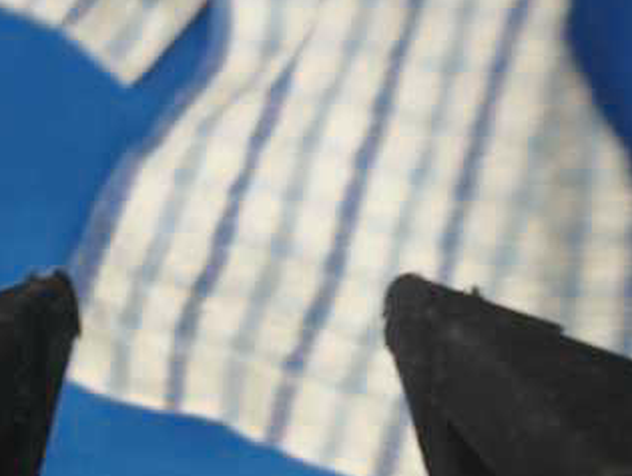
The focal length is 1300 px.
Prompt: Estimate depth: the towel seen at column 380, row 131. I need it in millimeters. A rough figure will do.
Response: about 318 millimetres

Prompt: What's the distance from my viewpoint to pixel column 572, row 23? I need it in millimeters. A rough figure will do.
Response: about 331 millimetres

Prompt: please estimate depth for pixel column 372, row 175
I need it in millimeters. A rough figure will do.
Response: about 317 millimetres

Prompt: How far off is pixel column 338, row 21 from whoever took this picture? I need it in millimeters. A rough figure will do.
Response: about 318 millimetres

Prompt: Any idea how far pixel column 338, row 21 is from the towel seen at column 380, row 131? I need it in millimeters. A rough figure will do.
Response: about 29 millimetres

